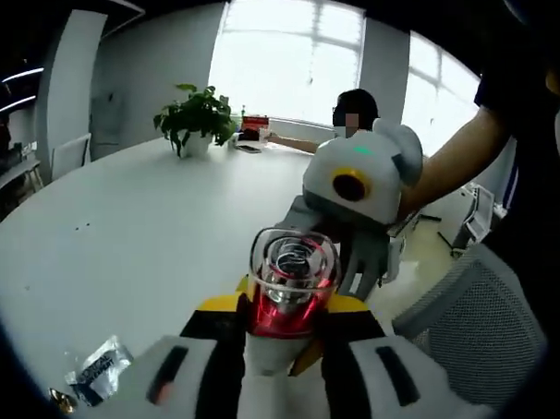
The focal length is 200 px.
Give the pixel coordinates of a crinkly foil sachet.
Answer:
(99,373)

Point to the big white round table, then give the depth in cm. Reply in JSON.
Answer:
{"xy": [140, 234], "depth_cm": 29.8}

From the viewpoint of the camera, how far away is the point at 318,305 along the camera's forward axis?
0.083 metres

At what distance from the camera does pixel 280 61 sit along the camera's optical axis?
1804 millimetres

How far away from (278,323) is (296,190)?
524 mm

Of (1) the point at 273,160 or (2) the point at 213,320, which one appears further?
(1) the point at 273,160

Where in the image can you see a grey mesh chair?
(478, 327)

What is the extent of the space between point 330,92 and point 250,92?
94.6 cm

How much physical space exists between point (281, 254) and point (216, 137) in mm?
897

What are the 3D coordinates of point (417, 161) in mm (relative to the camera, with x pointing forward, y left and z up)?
(117, -103, 36)

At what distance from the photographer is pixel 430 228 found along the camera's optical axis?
222.0 centimetres

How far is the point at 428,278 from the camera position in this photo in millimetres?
1305

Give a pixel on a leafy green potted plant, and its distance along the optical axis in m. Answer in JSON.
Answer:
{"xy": [194, 119], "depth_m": 0.679}

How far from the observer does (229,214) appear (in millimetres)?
416

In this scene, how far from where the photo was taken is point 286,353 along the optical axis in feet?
0.306

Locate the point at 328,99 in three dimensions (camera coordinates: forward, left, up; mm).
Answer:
(1999, -572, 1307)

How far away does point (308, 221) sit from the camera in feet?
0.536

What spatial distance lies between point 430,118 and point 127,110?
4.328 meters

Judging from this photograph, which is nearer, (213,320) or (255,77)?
(213,320)

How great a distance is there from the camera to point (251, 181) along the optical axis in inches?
24.17

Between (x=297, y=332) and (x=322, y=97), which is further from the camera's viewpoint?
(x=322, y=97)
